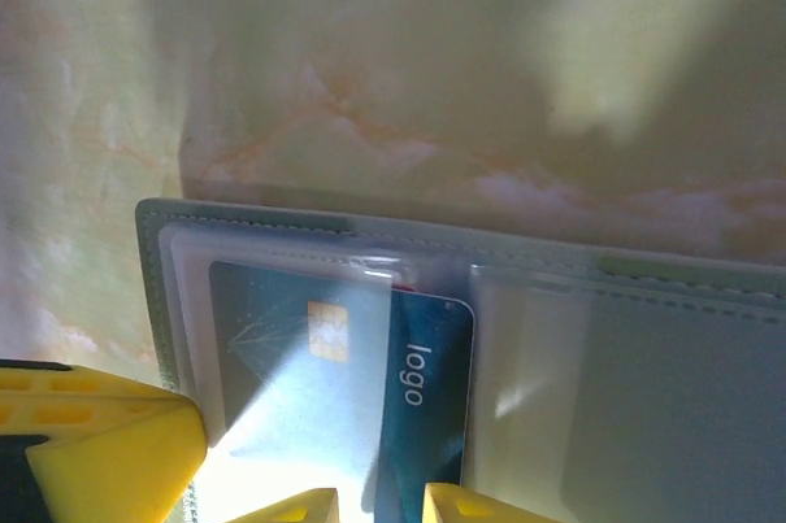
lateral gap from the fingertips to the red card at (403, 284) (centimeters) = 0.3 to the right
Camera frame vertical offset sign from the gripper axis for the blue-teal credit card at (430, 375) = up
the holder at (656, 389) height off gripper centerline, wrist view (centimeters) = 3.2 up
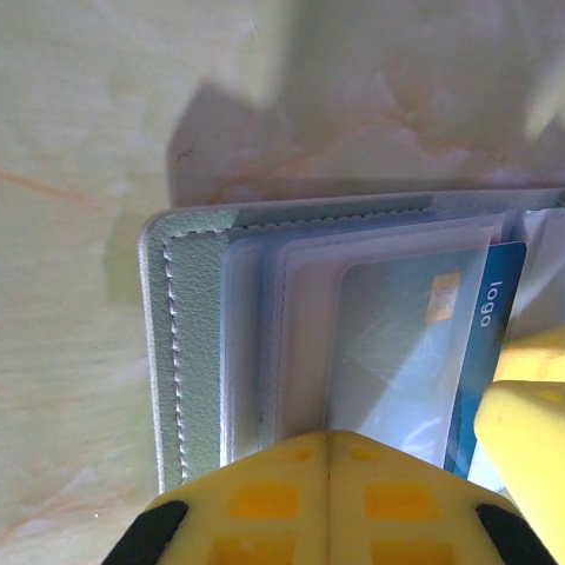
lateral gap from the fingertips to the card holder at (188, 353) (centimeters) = 2.4 to the left
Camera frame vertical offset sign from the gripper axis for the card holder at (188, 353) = up
